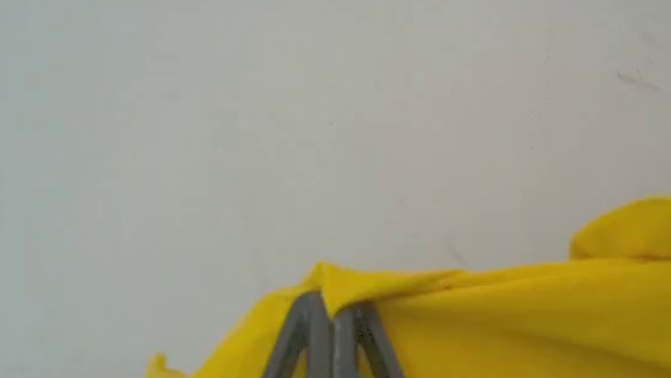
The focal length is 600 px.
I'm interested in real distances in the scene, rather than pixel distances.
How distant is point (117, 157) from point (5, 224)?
0.08 metres

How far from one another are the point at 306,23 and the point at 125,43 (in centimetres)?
9.6

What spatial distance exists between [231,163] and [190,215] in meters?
0.04

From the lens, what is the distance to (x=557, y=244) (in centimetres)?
37.4

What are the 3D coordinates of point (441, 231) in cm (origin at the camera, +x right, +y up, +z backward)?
(6.5, -2.7, -36.8)

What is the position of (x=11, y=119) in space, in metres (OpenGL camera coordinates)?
(-0.178, 0.038, -0.333)

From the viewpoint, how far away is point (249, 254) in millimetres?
369

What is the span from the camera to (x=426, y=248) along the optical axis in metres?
0.37

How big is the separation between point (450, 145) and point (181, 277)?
0.600 feet

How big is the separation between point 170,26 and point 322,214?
134mm

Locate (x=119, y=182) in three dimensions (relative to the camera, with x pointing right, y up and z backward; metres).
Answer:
(-0.125, 0.003, -0.348)

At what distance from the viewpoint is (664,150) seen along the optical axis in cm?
35.3

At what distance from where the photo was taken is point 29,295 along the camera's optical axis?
1.228ft

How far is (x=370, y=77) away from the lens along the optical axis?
0.33 meters

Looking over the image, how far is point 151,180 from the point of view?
13.73 inches

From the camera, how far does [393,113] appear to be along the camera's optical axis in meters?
0.34

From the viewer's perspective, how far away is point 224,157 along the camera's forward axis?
0.34 metres

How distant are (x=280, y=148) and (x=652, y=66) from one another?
8.49 inches
